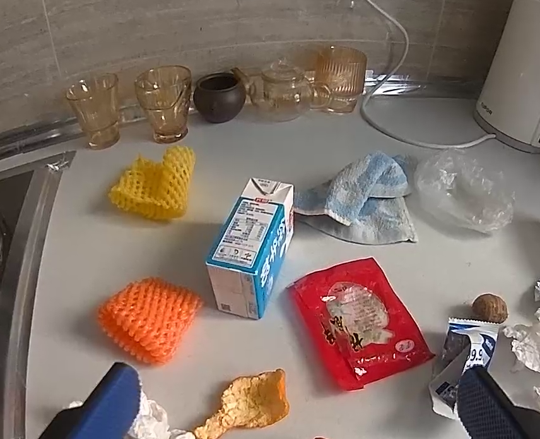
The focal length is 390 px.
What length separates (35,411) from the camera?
25.0cm

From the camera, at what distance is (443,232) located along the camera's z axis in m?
0.392

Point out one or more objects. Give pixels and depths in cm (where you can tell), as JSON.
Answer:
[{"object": "milk carton", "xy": [249, 256], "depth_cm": 28.4}, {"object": "red packet", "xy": [358, 320], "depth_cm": 31.3}, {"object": "orange foam net", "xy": [150, 317]}, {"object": "yellow foam net", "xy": [156, 182]}]

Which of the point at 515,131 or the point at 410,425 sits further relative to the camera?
the point at 515,131

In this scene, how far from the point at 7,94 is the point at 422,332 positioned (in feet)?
2.032

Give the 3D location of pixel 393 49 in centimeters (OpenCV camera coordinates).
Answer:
(19.6, -28.4, 57.4)

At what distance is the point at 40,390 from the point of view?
0.264m

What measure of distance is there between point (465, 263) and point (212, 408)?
0.282 m

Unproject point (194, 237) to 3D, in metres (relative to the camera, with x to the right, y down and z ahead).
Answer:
(-0.076, 0.017, 0.384)

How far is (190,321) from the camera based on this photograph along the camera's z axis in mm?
304

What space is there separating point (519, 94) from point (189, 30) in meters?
0.490

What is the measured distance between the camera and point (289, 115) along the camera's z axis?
0.539m

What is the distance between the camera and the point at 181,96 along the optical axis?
476mm

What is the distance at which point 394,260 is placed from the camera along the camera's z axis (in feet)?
1.193

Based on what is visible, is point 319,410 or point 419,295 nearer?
point 319,410

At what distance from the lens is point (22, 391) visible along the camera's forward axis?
10.27 inches

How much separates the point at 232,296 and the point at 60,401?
17.1cm
